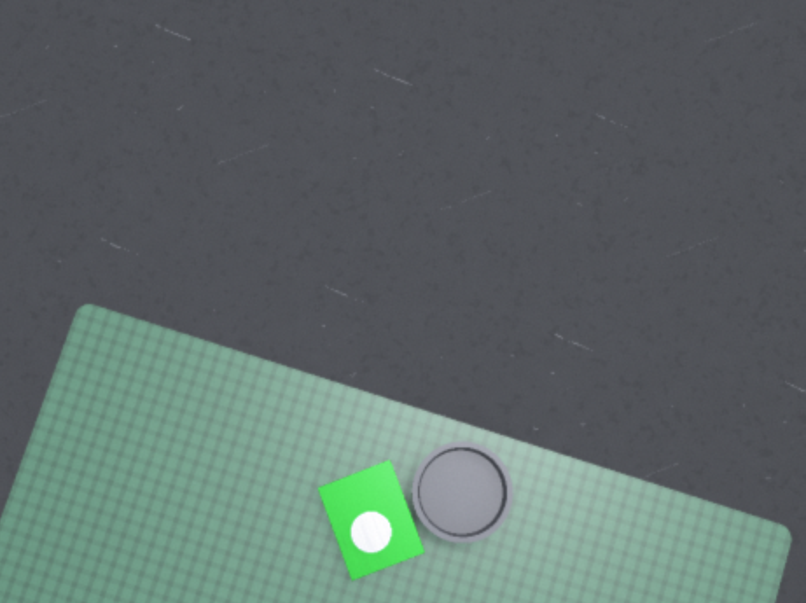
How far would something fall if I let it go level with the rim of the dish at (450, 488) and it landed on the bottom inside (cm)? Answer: 1.3
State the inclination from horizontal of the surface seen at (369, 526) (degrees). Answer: 0
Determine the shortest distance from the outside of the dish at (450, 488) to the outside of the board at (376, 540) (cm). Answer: 0.4
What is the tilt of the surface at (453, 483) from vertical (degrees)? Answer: 90
